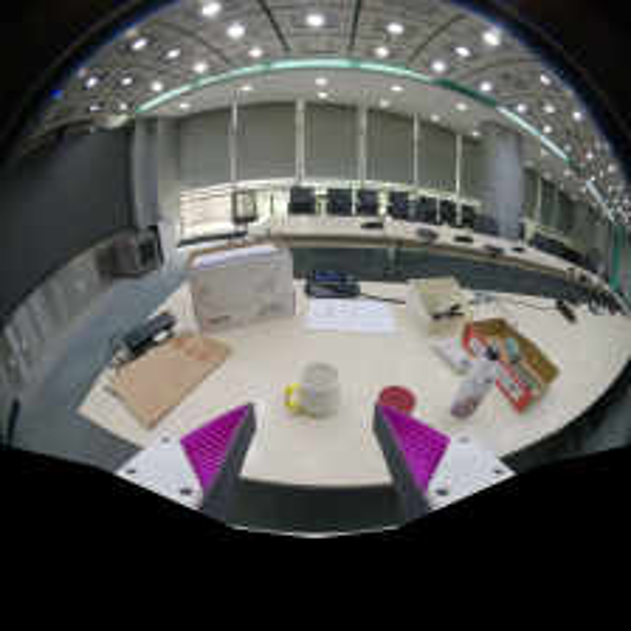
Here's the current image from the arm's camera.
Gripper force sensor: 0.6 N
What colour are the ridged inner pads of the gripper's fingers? The ridged pads are bright purple-magenta.
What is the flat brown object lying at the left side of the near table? A brown paper envelope
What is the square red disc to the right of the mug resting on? It's round, not square, and rests on the table
What's the camera depth reading for the open cardboard box @ (511, 350) (centimetres)? 59.1 cm
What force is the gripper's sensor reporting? 0.6 N
